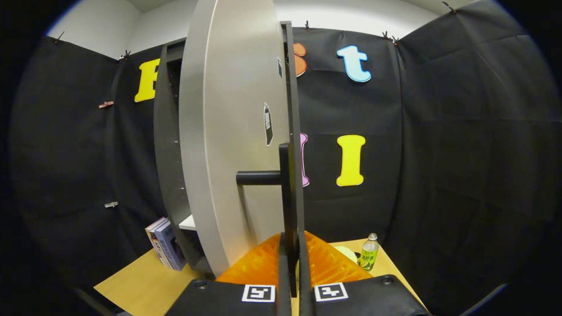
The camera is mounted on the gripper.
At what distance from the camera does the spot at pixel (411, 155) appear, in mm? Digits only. 888
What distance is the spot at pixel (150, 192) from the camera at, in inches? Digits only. 35.6
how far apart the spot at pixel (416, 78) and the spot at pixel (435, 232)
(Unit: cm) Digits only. 92.7
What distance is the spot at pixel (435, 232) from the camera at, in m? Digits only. 0.658
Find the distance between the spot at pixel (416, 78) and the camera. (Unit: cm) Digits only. 76.4
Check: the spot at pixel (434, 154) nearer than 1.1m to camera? yep
